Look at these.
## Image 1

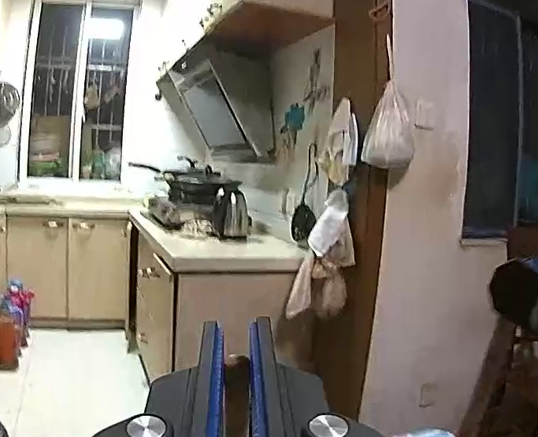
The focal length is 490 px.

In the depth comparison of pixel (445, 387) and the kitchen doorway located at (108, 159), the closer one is pixel (445, 387).
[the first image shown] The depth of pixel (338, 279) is 1.51 meters.
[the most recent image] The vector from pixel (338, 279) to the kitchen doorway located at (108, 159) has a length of 2.33 meters.
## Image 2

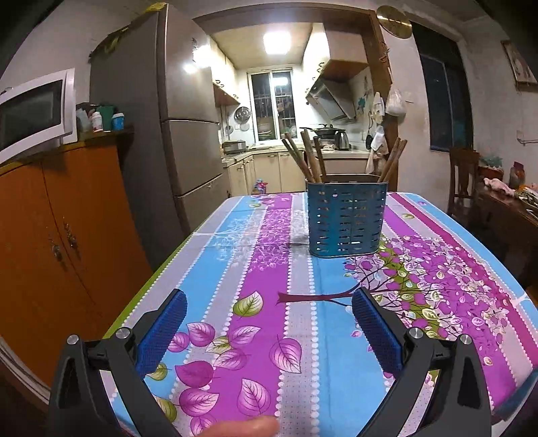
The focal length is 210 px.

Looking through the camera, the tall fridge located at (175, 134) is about 0.77 meters away.
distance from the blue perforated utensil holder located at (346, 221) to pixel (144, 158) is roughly 0.89 meters
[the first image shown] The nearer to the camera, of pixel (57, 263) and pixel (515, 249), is pixel (515, 249).
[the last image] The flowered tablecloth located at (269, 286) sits 0.32 meters from the camera.
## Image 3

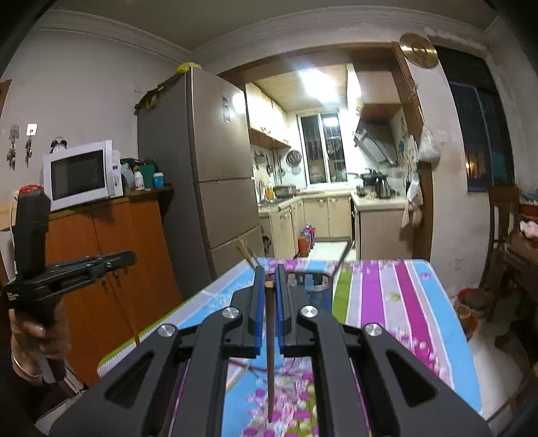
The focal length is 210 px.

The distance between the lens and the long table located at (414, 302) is 0.41 meters.
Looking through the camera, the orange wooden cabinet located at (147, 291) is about 0.89 meters away.
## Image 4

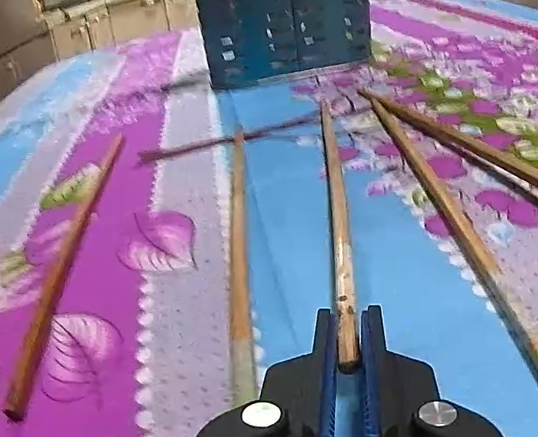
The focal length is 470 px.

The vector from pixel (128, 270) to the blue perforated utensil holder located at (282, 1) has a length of 0.26 meters.
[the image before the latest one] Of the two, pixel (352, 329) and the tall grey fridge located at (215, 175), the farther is the tall grey fridge located at (215, 175).
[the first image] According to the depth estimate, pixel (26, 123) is 3.02 meters from the camera.
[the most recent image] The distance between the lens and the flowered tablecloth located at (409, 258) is 0.17 meters.
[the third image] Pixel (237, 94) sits 1.25 meters from the camera.
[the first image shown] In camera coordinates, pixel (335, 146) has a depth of 1.53 meters.
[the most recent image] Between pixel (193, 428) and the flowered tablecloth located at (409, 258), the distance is 0.10 meters.
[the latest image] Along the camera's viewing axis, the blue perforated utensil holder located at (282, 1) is 0.35 meters out.
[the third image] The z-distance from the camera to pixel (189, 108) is 0.91 meters.
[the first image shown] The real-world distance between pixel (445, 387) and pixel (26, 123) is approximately 3.00 meters.
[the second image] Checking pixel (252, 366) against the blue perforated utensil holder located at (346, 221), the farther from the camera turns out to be the blue perforated utensil holder located at (346, 221).
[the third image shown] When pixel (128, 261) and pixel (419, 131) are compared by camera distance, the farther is pixel (419, 131).
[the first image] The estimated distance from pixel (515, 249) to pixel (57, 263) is 2.43 meters.
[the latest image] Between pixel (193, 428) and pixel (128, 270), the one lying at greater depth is pixel (128, 270).
